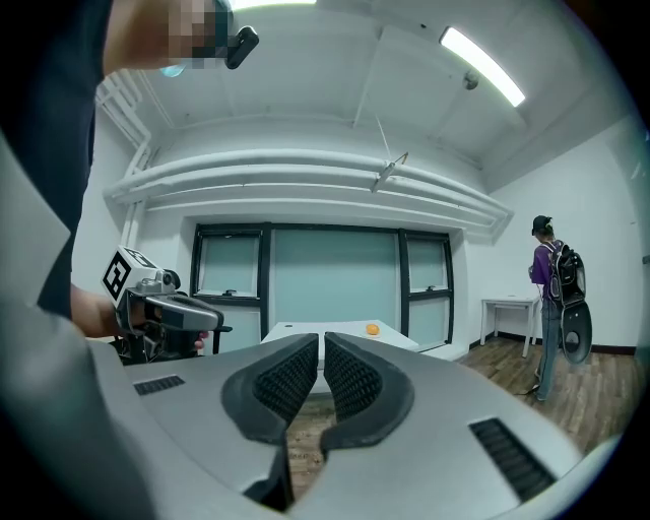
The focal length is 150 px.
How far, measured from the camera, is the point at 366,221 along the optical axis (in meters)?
1.768

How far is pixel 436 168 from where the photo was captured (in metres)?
1.829

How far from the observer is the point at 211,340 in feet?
4.981

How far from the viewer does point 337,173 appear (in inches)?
49.19

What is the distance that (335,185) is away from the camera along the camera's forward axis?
1378 millimetres

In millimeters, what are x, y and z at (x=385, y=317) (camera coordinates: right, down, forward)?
(801, 773, 1850)

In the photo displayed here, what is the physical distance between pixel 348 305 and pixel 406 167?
158.8cm

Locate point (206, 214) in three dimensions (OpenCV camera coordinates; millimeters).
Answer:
(-1282, -475, 1410)

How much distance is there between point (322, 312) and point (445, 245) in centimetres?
216.4

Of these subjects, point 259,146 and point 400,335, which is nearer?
point 400,335

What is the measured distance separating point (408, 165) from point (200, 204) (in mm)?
2652

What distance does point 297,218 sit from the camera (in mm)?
1678

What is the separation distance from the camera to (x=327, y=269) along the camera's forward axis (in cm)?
183.9

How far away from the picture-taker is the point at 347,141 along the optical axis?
1683 mm

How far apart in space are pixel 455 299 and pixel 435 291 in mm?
407

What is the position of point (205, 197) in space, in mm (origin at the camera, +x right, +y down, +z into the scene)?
(-1309, -672, 1389)

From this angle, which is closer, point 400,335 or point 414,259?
point 400,335

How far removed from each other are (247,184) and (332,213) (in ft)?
3.042

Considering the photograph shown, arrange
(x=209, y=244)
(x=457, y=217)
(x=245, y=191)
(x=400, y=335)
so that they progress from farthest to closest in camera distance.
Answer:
(x=457, y=217) → (x=209, y=244) → (x=245, y=191) → (x=400, y=335)

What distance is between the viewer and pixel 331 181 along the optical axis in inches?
52.18

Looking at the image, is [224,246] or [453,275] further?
[453,275]

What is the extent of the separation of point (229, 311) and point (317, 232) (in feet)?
4.713

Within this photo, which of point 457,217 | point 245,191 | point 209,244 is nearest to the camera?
point 245,191
